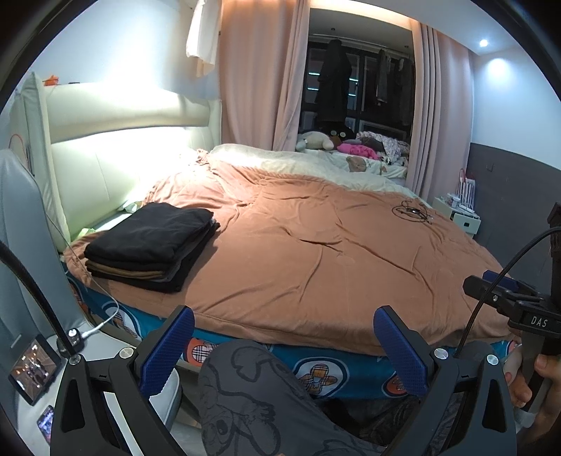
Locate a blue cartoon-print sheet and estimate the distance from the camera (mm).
(316, 372), 437 millimetres

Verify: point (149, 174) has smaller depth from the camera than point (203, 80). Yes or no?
yes

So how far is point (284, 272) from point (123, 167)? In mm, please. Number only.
880

